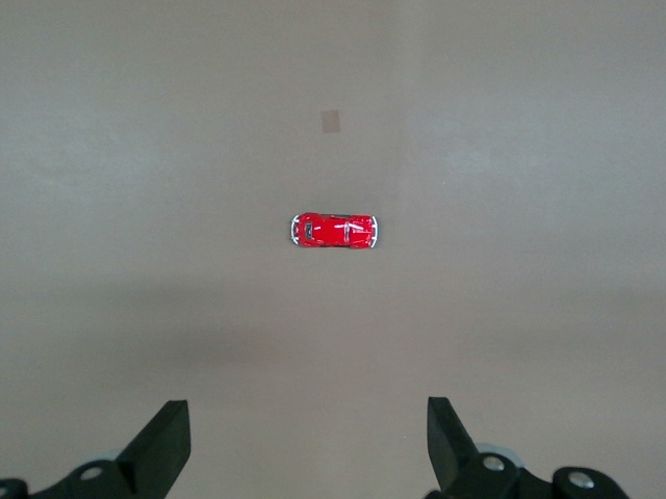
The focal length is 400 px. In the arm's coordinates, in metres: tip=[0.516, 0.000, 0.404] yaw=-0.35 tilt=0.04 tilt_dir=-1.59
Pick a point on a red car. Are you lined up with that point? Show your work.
Red car: at (313, 229)
Where the gripper would land: (326, 262)
Offset right in the picture ≈ -0.016 m
Offset up in the picture ≈ 0.050 m
Picture right, in the arm's axes = (cos(yaw), sin(yaw)) = (cos(-0.35), sin(-0.35)) = (0.939, -0.343)
Picture up, in the arm's axes = (-sin(yaw), cos(yaw)) = (0.343, 0.939)
Move = offset right × picture right + offset up × picture up = -0.016 × (0.939, -0.343) + 0.050 × (0.343, 0.939) = (0.002, 0.052) m
New position = tip + move = (0.516, 0.000) + (0.002, 0.052) = (0.518, 0.052) m
Length of the move = √(0.002² + 0.052²) = 0.052 m
Lined up (within 0.02 m)? 0.052 ≥ 0.02, so no
